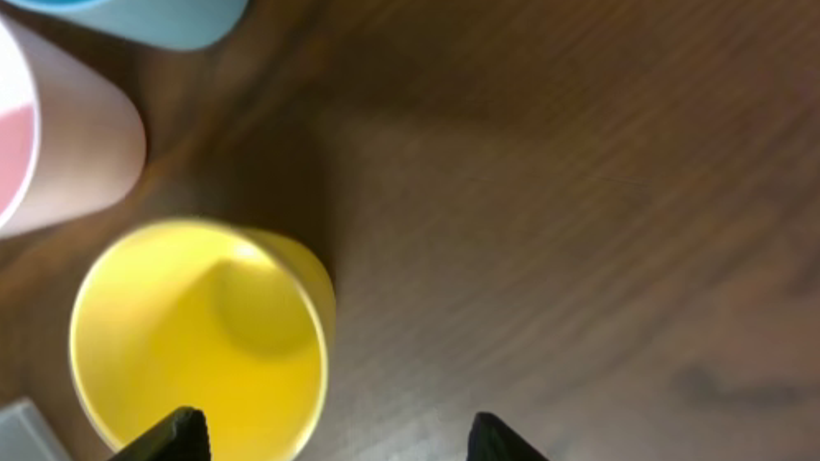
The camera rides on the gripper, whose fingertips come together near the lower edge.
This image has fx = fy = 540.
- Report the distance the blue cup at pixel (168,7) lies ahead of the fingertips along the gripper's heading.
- Counting only the direction the gripper points, the blue cup at pixel (168,7) is ahead of the jaw tips by 11.3 centimetres.
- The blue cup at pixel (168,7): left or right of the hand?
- Compared with the jaws, the blue cup at pixel (168,7) is off to the left.
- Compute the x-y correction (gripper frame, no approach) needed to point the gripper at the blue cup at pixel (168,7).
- The alignment correction needed for the blue cup at pixel (168,7) in gripper coordinates is 5.2 centimetres to the left and 7.4 centimetres up.
